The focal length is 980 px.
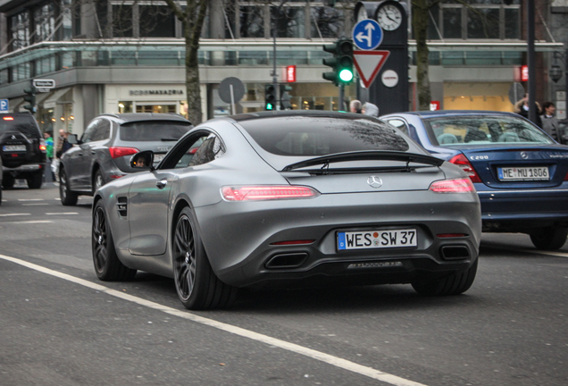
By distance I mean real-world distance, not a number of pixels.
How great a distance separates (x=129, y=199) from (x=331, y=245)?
2352mm

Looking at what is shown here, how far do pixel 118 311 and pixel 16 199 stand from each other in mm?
17408

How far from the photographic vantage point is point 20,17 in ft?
192

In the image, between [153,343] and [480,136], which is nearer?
[153,343]

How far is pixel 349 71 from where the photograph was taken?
19.0 meters

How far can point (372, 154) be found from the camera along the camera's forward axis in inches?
248

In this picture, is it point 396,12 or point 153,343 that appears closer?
point 153,343

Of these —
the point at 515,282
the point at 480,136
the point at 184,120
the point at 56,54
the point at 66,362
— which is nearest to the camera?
the point at 66,362

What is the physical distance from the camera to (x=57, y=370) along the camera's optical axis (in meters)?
4.82

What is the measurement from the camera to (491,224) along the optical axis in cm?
973

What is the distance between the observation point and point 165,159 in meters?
7.61

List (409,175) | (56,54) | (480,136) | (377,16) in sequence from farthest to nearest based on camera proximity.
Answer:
1. (56,54)
2. (377,16)
3. (480,136)
4. (409,175)

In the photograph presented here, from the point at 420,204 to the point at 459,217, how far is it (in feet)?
1.10

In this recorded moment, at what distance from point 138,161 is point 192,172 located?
4.15ft

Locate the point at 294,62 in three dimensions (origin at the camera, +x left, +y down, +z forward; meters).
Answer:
(-0.52, -6.62, 49.75)

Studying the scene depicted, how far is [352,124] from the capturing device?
7.02 meters

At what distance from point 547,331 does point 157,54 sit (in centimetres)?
4363

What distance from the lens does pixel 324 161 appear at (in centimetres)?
621

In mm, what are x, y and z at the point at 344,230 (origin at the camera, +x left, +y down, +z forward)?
(-378, 232, 6125)

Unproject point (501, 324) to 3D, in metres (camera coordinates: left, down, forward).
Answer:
(-1.31, 0.79, 5.88)

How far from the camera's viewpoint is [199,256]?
6320mm

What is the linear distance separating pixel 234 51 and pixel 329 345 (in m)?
44.2
